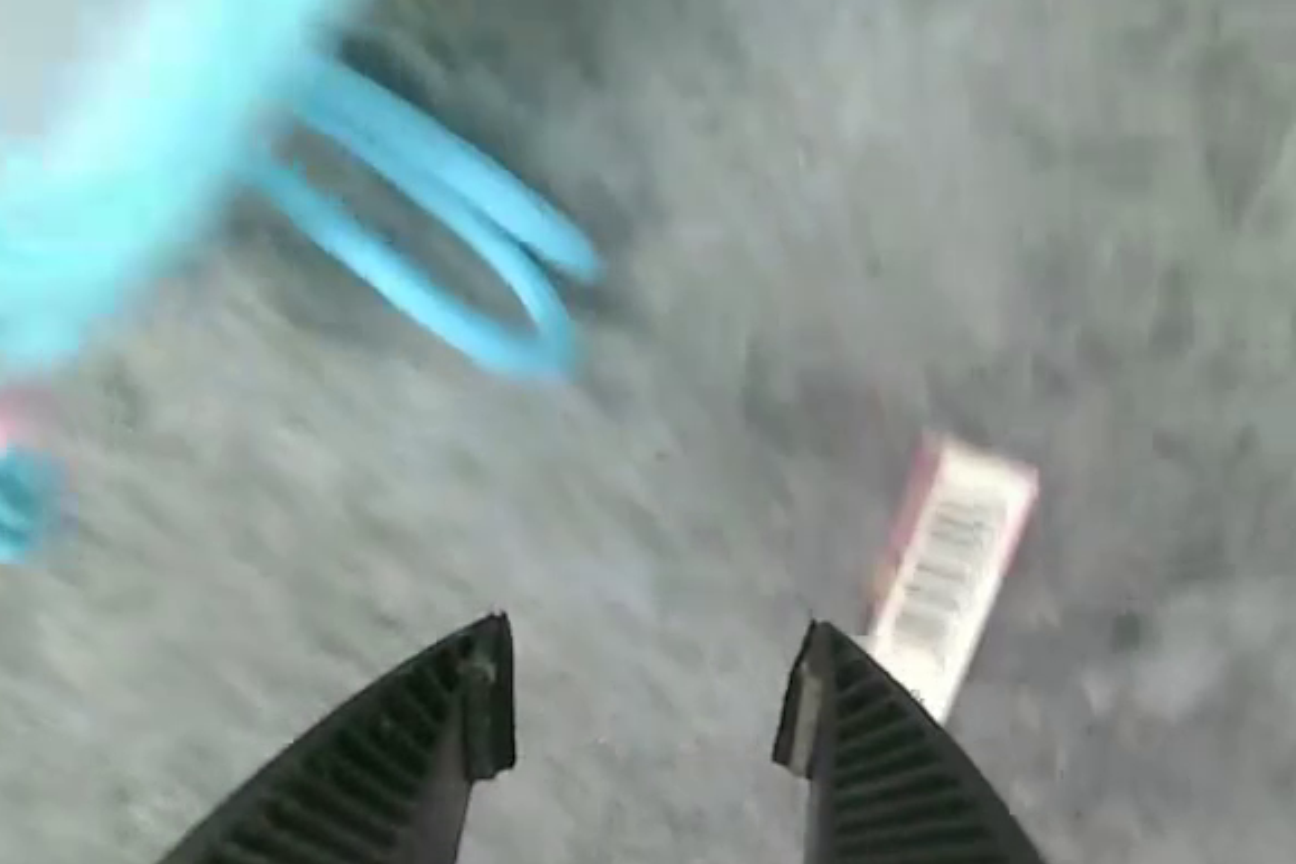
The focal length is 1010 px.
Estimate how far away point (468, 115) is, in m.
0.155
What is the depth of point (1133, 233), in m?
0.164
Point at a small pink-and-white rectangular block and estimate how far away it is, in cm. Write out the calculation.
Location: (950, 567)
Edges: (885, 553), (995, 597)
Size in the image = sqrt((995 - 885)**2 + (597 - 553)**2) = 118 px
Real size ~ 2.0 cm
Depth = focal length * real size / size in the image = 1010 * 2.0 / 118 = 17.1 cm
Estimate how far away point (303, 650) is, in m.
0.181
